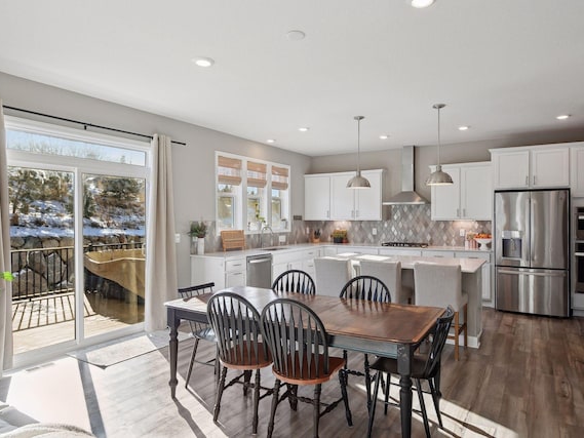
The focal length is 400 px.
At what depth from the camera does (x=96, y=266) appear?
4.56 meters

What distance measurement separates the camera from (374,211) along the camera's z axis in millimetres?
7407

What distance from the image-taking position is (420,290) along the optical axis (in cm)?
413

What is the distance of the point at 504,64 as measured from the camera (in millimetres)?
3337

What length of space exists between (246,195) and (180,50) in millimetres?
3577

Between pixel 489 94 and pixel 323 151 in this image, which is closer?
pixel 489 94

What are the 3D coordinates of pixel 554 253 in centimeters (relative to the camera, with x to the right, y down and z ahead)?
(363, 48, 540)

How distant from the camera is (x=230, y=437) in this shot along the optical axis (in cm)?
259

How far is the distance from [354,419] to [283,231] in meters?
4.88

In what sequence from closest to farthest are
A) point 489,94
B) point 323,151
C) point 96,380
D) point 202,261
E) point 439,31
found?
1. point 439,31
2. point 96,380
3. point 489,94
4. point 202,261
5. point 323,151

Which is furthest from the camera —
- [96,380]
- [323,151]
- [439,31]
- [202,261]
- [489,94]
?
[323,151]

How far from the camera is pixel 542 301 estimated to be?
5489 mm

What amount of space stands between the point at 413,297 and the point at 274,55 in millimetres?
3228

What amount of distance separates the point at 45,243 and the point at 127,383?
5.61ft

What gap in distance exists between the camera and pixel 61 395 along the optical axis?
10.6 ft

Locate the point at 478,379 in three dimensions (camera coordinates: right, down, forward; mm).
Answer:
(1645, 1408, 3460)

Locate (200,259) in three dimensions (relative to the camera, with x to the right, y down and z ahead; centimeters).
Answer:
(-122, 54, 541)

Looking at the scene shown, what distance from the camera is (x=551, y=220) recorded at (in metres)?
5.43

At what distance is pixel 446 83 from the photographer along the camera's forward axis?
151 inches

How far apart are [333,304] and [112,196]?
10.1 feet

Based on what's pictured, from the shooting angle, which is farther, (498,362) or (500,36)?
(498,362)

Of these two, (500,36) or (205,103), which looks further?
(205,103)

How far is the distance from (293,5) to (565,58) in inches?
93.9
